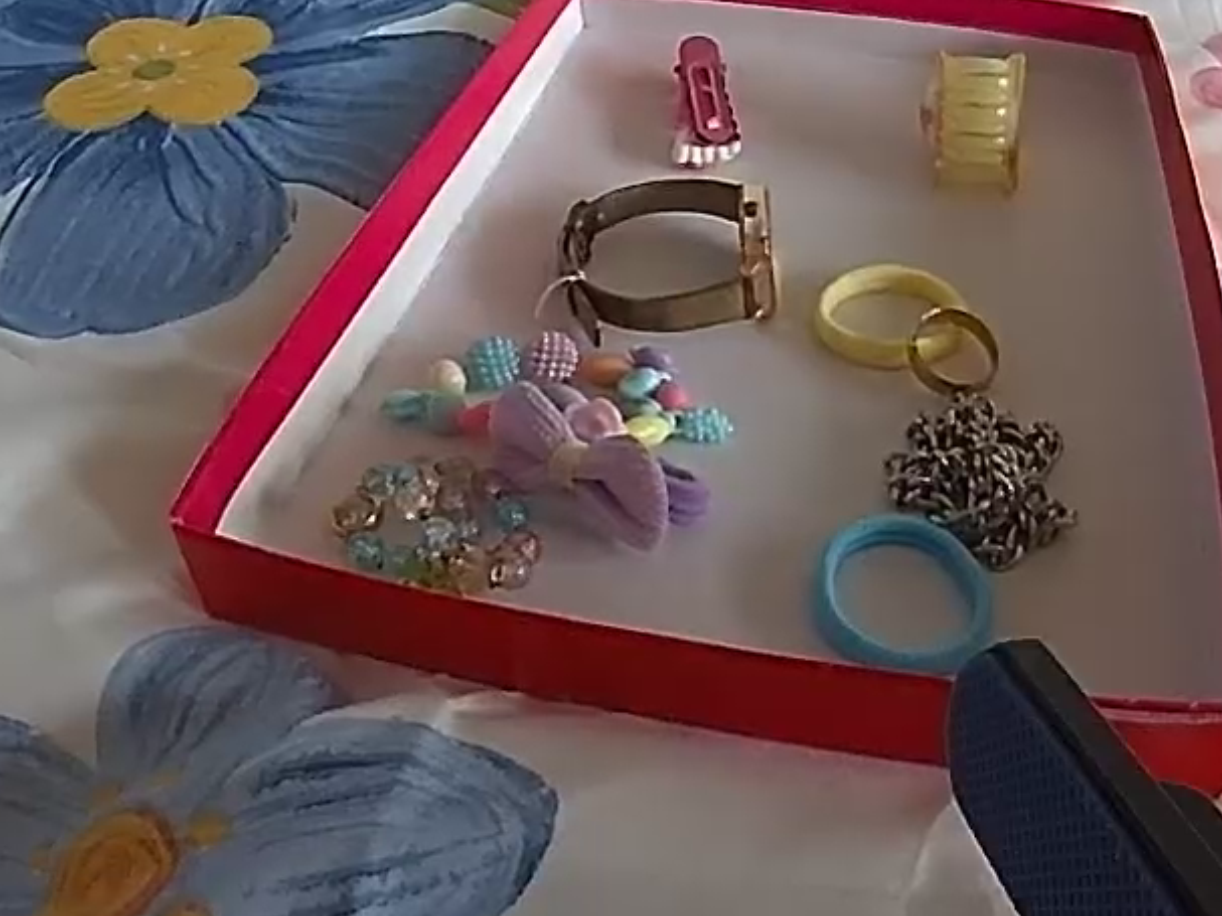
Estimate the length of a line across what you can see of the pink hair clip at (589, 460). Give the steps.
Actual span ≈ 5.0 cm
Edges: (493, 408), (697, 519)
Span in pixels = sqrt((697 - 493)^2 + (519 - 408)^2) = 232 px
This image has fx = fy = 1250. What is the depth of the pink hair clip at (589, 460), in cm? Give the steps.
Depth = focal length * actual span / span in pixels = 1250 * 5.0 / 232 = 26.9 cm
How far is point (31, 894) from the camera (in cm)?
19.7
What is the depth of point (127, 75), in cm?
42.6
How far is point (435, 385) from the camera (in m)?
0.298
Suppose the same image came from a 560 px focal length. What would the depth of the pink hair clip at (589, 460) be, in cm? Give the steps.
Depth = focal length * actual span / span in pixels = 560 * 5.0 / 232 = 12.1 cm
